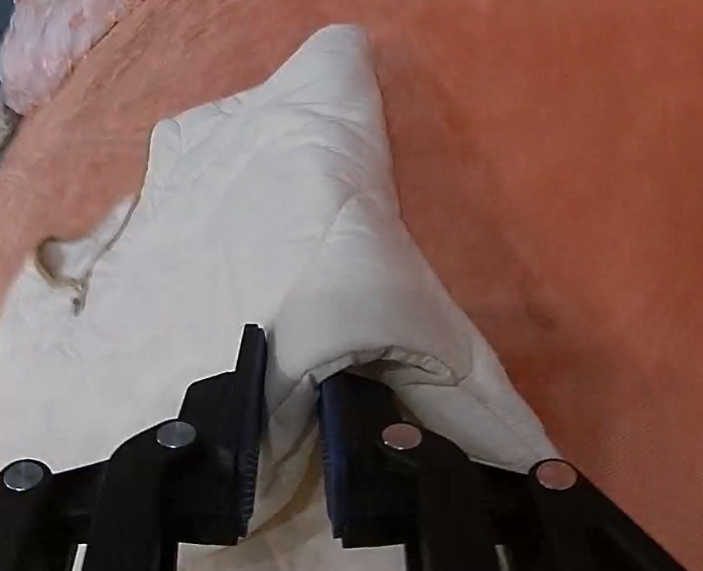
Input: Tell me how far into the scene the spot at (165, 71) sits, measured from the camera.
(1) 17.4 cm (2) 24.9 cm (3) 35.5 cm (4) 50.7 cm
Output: 4
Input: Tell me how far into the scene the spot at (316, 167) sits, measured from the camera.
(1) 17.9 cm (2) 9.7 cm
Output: 1
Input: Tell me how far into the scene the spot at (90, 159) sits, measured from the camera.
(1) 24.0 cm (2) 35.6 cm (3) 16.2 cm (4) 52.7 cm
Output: 4
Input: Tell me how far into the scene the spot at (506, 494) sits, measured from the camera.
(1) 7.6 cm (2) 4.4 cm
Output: 1
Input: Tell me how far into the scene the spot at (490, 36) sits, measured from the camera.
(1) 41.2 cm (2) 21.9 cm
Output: 2
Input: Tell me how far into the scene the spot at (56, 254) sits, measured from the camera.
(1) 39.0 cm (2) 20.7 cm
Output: 1
